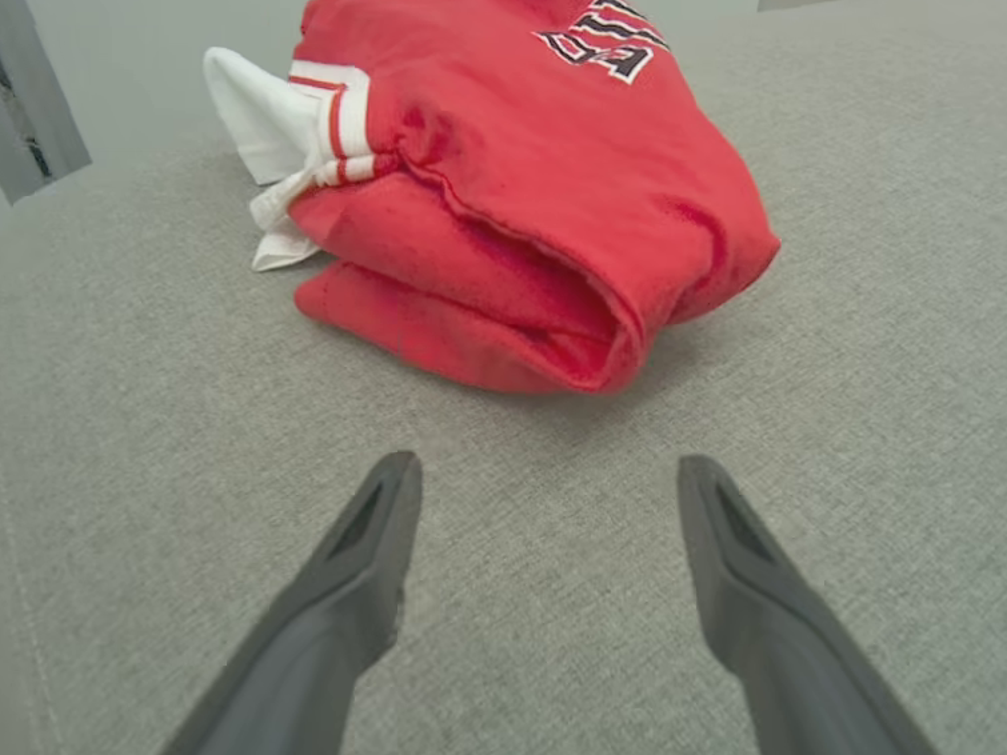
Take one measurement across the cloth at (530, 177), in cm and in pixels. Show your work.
Actual size ≈ 16.7 cm
Edges: (259, 247), (717, 130)
Apparent size = √((717 - 259)² + (247 - 130)²) = 473 px
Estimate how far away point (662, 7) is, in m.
0.857
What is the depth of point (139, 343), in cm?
22.8
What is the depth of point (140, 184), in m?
0.312
